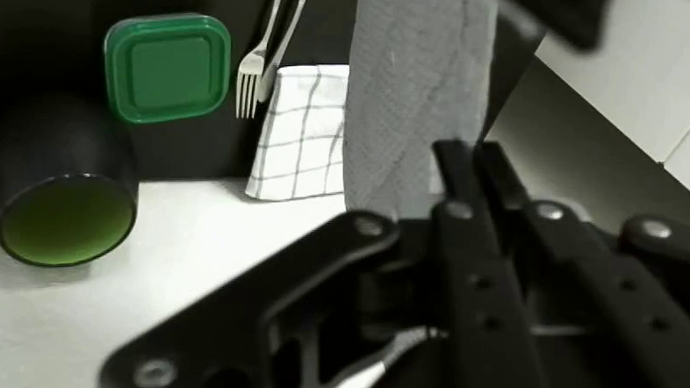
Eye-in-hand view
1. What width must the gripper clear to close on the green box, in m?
0.091 metres wide.
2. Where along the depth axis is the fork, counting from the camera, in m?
0.547 metres or so.
